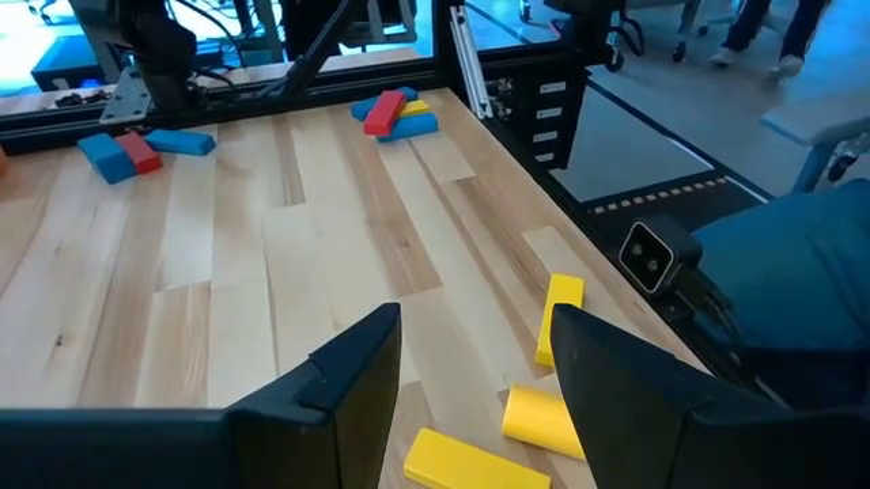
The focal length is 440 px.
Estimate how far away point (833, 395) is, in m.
0.61
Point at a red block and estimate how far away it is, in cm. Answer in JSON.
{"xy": [388, 107], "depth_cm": 53.6}
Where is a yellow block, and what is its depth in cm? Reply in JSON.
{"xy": [449, 463], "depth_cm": 23.5}
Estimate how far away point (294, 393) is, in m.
0.06
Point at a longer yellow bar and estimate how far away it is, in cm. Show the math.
Position in the image: (536, 423)
Edges: (539, 446), (555, 396)
Size in the image = sqrt((555 - 539)**2 + (446 - 396)**2) = 52 px
Actual size ~ 2.9 cm
Depth = focal length * actual size / size in the image = 440 * 2.9 / 52 = 24.5 cm
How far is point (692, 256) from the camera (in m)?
0.30
